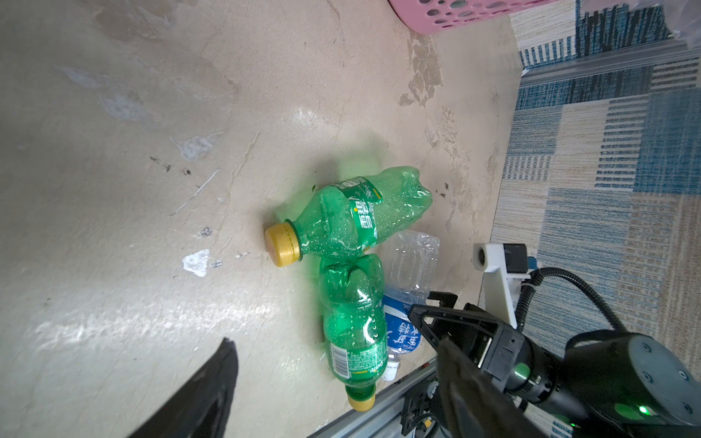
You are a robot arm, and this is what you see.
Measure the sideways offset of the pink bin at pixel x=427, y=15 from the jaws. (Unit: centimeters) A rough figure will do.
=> right by 10
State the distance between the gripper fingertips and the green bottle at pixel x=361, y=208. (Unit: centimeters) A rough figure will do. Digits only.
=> 11
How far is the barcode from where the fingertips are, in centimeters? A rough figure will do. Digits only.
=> 14
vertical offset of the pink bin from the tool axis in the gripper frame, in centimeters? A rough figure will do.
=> up by 14
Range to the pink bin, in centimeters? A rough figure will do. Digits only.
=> 25
